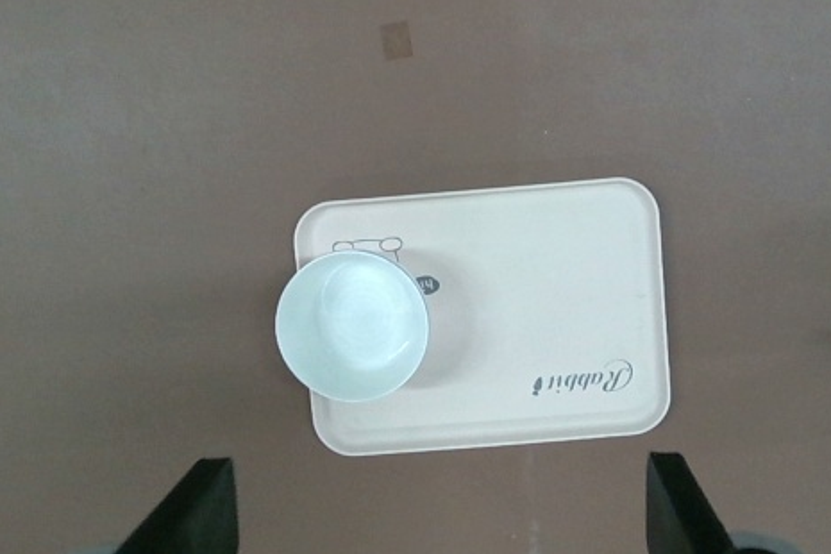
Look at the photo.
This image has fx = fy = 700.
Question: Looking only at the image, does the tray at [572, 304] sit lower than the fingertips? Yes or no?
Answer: no

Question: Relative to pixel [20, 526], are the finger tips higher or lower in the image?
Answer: higher

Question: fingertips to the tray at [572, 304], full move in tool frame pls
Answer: right by 3.2 inches, down by 2.3 inches and forward by 16.6 inches

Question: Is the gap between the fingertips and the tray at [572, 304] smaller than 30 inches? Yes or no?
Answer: yes

